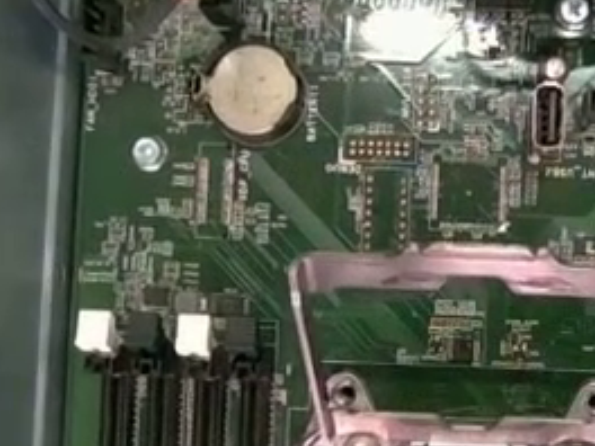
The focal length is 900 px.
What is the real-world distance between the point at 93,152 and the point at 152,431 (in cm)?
6.4

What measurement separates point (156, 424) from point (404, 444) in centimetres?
5.4

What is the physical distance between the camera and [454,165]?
19.9 cm

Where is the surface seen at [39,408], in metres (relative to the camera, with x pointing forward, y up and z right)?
(0.202, -0.040, -0.054)

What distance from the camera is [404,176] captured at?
0.201m

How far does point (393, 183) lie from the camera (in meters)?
0.201

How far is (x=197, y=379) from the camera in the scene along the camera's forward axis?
19.9 centimetres

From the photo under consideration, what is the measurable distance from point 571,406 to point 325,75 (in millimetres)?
93

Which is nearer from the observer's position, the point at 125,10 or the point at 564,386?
the point at 564,386

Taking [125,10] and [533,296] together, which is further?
[125,10]

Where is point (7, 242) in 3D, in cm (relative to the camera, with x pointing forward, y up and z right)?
(19.1, -0.4, -5.7)

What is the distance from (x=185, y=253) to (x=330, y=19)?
62 mm

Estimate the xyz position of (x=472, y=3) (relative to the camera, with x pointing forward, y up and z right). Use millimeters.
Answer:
(203, 50, 40)

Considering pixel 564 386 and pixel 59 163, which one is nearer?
pixel 564 386

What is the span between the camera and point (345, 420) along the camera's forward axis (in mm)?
194

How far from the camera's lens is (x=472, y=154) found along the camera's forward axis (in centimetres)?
19.9

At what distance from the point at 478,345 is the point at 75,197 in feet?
0.318

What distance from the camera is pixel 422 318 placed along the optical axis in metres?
0.197

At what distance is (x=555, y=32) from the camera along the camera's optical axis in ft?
0.652

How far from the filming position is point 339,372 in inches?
7.83

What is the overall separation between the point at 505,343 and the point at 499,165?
0.131ft
